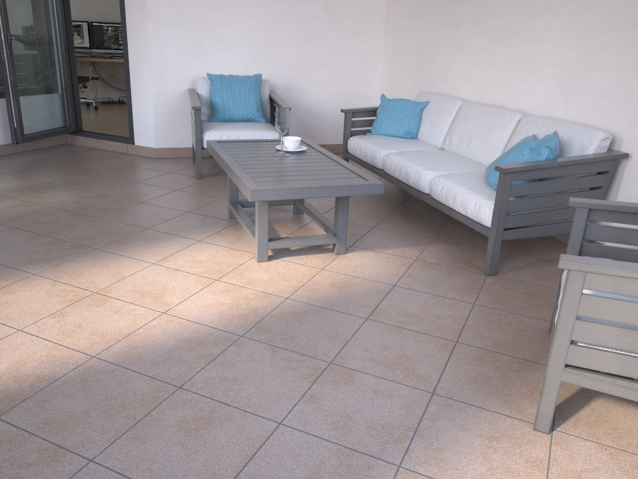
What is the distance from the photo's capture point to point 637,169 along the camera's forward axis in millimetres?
2992

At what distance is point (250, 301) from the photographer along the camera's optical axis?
257 cm

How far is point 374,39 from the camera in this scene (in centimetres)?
554

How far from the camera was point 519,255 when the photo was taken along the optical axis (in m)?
3.29

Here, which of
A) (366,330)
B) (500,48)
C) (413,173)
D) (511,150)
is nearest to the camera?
(366,330)

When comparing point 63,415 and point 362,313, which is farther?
point 362,313

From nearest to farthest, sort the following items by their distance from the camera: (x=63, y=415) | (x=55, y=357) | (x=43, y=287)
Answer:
(x=63, y=415) < (x=55, y=357) < (x=43, y=287)

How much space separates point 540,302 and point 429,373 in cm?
92

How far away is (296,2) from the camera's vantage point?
16.9 ft

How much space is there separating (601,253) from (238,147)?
7.27ft

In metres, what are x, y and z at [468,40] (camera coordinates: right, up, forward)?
(1.16, 1.54, 4.29)

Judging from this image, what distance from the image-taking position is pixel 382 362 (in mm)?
2143

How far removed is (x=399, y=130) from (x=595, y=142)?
1.74 metres

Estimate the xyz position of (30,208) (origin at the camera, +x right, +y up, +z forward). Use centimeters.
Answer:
(-193, 21, 369)

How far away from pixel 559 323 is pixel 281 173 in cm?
170

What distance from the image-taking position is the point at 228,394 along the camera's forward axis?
191 centimetres

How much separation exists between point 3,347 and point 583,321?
2055mm

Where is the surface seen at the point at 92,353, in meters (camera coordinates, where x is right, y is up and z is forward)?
(-0.86, -0.43, 2.11)

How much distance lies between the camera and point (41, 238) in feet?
10.4

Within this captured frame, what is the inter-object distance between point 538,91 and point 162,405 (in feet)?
10.1

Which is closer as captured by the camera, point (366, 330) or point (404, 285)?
point (366, 330)

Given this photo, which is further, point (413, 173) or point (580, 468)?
point (413, 173)

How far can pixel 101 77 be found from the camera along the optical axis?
9190 mm
